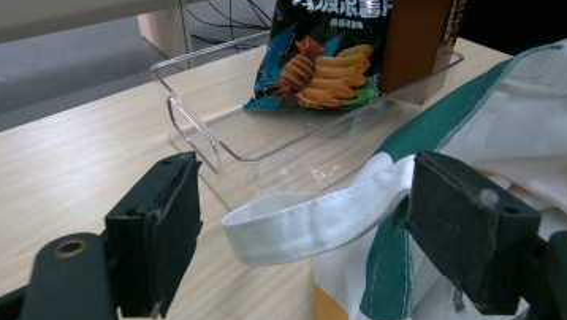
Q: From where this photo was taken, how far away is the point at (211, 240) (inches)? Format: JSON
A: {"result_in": 10.2}
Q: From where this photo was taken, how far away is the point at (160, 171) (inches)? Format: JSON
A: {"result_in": 3.3}
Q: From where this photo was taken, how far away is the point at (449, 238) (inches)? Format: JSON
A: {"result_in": 3.2}
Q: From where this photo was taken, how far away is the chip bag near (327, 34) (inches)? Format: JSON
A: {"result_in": 11.7}
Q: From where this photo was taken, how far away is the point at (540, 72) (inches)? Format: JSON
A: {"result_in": 8.5}
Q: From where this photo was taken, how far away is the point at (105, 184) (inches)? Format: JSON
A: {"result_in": 11.6}
